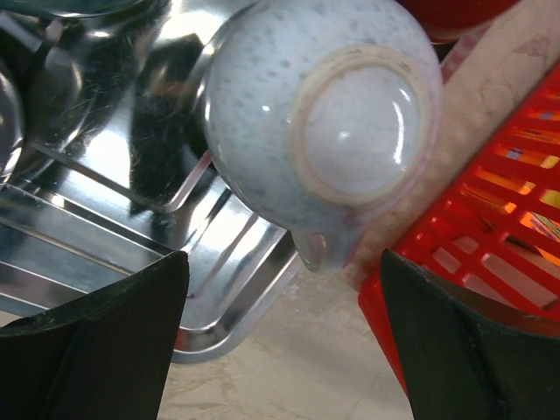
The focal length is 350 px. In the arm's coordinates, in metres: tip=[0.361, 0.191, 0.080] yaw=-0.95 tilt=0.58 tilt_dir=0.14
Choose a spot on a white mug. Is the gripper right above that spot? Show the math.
White mug: pixel (324, 131)
Spot straight below the gripper: (252, 207)
Error right in the image ≈ 0.006 m
Error up in the image ≈ 0.056 m
Image right, in the arm's axes = (cos(yaw), sin(yaw)) = (cos(-0.95), sin(-0.95)) = (0.582, -0.813)
Image up, in the arm's axes = (-sin(yaw), cos(yaw)) = (0.813, 0.582)
Move = error right × image right + error up × image up = 0.006 × (0.582, -0.813) + 0.056 × (0.813, 0.582) = (0.049, 0.028) m
Goal = tip + move = (0.361, 0.191) + (0.049, 0.028) = (0.410, 0.219) m
Distance to move = √(0.049² + 0.028²) = 0.056 m
Lined up (within 0.02 m)? 0.056 ≥ 0.02, so no
